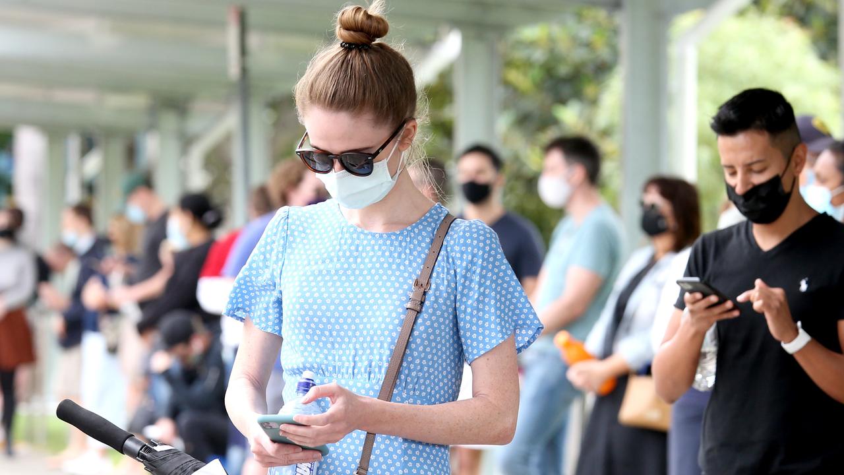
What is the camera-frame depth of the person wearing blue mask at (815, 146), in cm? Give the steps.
Edge pixels: (814, 115), (820, 212)
Actual size across the view ~ 36.0 cm
Size in the image = sqrt((820 - 814)**2 + (212 - 115)**2) = 97 px
Focal length ~ 2330 px
Distance = focal length * actual size / size in the image = 2330 * 36.0 / 97 = 864.7 cm
